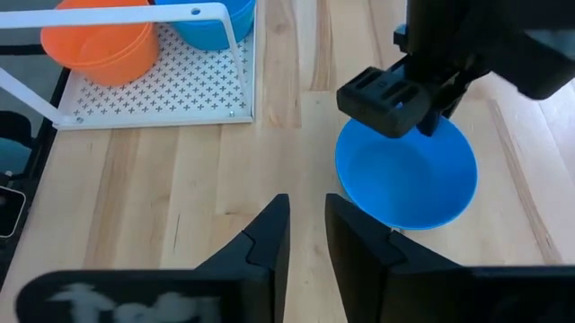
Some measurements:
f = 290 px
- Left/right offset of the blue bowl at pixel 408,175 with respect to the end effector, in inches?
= right: 4.4
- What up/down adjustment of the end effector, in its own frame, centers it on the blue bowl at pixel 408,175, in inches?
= down: 2.4
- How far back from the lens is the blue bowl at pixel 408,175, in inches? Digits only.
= 11.4
